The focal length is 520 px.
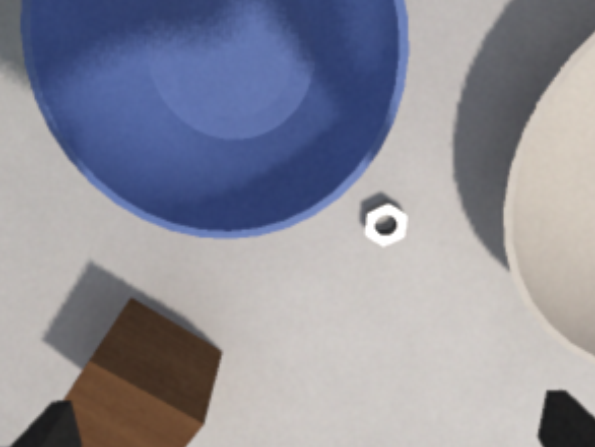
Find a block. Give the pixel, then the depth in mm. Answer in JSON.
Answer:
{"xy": [141, 399], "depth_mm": 200}

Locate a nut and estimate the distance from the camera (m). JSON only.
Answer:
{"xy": [388, 232], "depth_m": 0.226}

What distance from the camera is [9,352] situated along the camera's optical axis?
0.254 m

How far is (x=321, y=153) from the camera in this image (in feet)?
0.645

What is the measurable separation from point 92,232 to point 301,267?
9.6cm

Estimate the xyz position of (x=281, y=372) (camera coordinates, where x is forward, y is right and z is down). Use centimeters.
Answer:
(25.7, -0.8, 7.5)

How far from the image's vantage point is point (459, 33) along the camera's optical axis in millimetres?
202

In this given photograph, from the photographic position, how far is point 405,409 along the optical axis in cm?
26.3

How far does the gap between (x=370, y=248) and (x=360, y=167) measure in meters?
0.066

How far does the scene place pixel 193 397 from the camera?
0.699 feet

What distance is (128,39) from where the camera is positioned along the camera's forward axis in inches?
7.71

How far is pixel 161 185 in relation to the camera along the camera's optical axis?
0.196 m

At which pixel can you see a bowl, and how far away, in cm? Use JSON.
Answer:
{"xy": [214, 37], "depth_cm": 20.0}

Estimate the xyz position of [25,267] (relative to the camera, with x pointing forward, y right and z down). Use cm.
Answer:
(23.8, -12.6, 2.0)

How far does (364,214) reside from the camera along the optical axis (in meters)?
0.228
